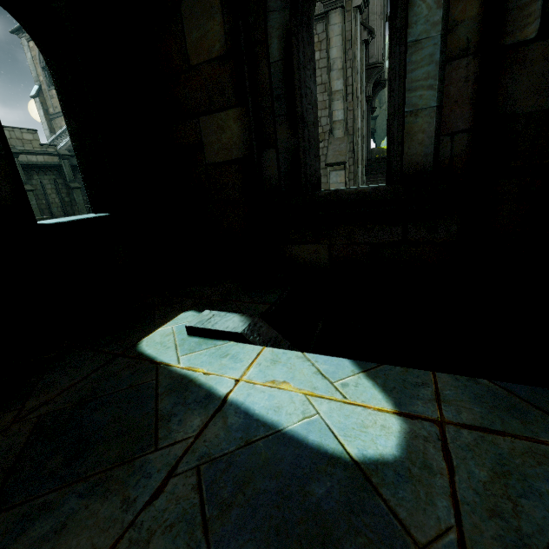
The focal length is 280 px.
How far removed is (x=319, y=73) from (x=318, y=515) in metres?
15.7

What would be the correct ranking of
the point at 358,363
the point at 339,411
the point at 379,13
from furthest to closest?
the point at 379,13 > the point at 358,363 > the point at 339,411

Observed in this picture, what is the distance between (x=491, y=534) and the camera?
77 centimetres

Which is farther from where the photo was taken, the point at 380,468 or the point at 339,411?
the point at 339,411

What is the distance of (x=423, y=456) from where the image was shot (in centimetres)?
100

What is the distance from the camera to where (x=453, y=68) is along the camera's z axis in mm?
2005

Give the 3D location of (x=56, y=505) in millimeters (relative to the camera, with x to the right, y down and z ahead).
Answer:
(-760, 806, 978)

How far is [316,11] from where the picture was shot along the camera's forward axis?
1191 cm

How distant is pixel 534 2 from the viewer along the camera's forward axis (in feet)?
5.88

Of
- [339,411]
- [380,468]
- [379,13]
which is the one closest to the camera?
[380,468]

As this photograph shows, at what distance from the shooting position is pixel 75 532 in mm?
892

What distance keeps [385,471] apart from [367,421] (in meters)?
0.21

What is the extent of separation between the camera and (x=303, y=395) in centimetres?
135

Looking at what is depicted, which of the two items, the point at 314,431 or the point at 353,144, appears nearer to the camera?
the point at 314,431

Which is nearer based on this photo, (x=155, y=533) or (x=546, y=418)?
(x=155, y=533)

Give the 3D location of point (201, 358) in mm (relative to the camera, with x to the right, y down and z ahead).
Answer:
(-458, 524, 1739)

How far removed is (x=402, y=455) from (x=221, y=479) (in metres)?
0.66

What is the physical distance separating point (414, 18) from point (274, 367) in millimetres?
2582

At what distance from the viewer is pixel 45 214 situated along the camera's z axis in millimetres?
18090

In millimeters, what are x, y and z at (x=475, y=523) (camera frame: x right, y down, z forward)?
(579, 716, 802)

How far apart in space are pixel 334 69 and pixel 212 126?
12171mm

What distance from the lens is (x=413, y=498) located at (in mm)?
880

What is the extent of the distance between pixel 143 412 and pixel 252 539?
0.79 m
